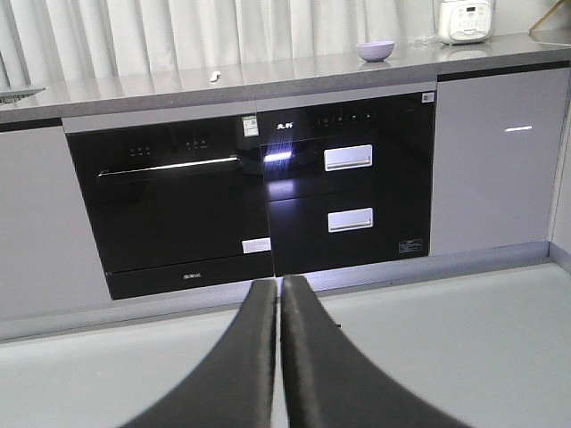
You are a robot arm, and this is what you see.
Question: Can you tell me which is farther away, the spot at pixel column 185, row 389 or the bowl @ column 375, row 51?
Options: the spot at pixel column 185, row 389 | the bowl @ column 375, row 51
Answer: the bowl @ column 375, row 51

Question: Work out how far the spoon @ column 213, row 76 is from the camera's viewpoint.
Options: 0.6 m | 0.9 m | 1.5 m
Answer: 1.5 m

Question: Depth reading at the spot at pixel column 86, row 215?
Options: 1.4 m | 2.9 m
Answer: 1.4 m

